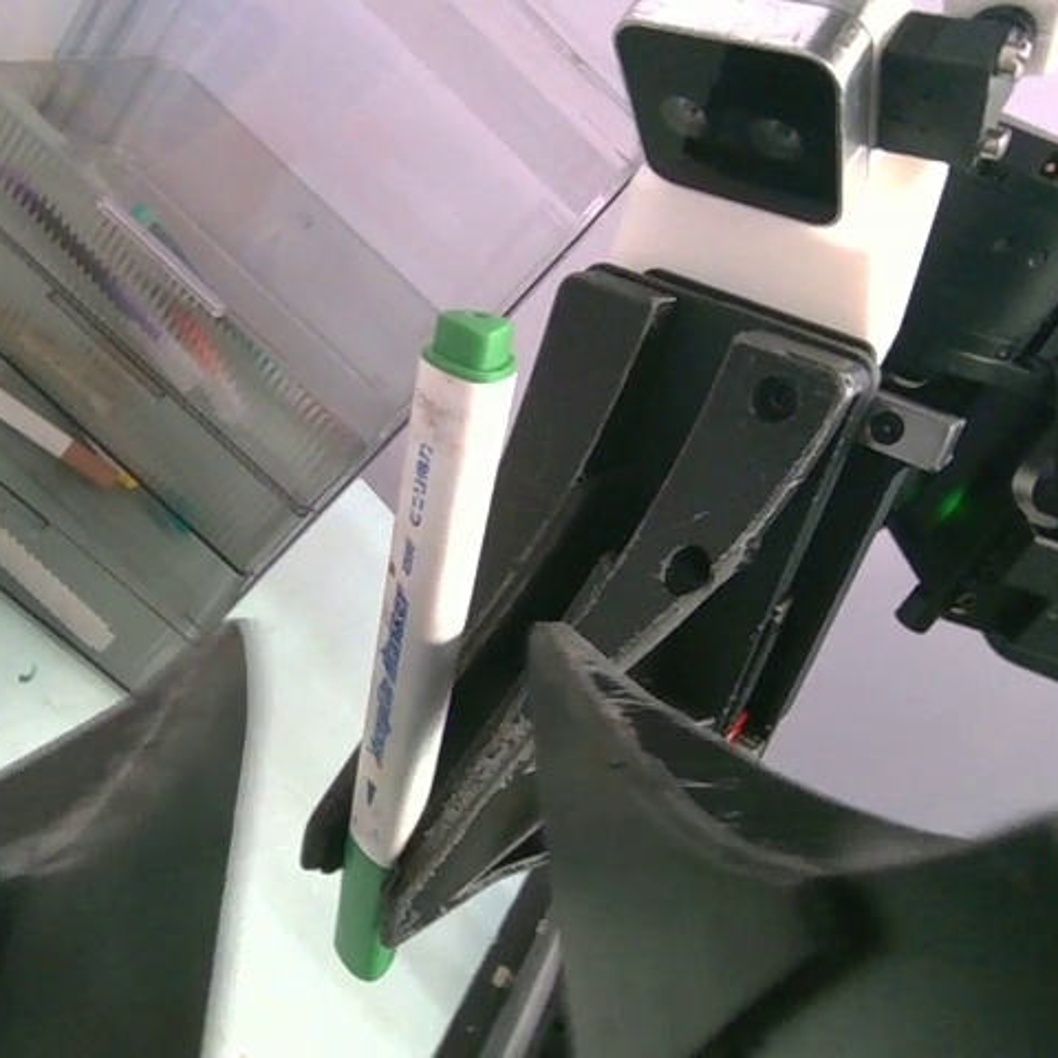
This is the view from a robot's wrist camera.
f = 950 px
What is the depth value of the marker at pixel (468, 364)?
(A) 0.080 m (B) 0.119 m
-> B
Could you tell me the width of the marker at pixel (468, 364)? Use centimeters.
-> 1.2 cm
